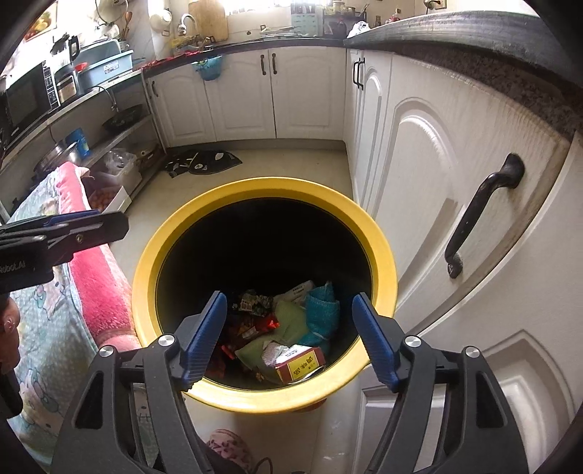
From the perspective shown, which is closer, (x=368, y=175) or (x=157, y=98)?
(x=368, y=175)

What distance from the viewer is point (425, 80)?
0.189m

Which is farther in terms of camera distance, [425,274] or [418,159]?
[418,159]

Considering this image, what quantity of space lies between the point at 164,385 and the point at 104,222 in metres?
0.102

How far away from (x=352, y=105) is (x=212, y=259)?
3.064 ft

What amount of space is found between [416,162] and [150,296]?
1.199ft

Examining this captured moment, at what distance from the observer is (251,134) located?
1296mm

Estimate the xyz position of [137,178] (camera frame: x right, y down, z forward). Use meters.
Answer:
(-0.945, -0.384, 1.122)

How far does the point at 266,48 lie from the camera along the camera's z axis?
851 mm

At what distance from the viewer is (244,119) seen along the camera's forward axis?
1214 mm

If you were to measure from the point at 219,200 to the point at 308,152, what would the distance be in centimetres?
118.1

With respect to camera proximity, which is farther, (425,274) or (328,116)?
(328,116)

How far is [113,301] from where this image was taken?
144 mm

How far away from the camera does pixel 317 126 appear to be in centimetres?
120.2

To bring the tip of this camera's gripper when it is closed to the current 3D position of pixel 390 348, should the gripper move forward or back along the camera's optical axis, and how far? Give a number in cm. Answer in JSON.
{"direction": "back", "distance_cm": 5.6}

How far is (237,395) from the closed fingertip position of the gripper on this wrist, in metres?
0.086

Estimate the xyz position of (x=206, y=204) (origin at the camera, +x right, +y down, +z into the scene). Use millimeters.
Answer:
(-107, -46, 274)

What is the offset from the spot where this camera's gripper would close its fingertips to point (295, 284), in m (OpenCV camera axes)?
(0.010, 0.042, 0.263)

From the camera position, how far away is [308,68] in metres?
0.926

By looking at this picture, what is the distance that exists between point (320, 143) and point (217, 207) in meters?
1.184

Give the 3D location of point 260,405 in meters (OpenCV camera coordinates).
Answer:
(-0.020, 0.116, 0.124)

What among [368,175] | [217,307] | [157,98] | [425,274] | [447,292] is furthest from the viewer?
[157,98]

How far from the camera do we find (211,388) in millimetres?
134

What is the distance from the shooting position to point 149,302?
188mm

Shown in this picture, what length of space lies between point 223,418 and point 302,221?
0.594 m

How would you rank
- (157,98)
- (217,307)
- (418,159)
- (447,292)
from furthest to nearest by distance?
(157,98) → (418,159) → (447,292) → (217,307)

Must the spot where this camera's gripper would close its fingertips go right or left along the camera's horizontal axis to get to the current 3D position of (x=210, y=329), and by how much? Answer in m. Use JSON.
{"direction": "left", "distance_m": 0.037}
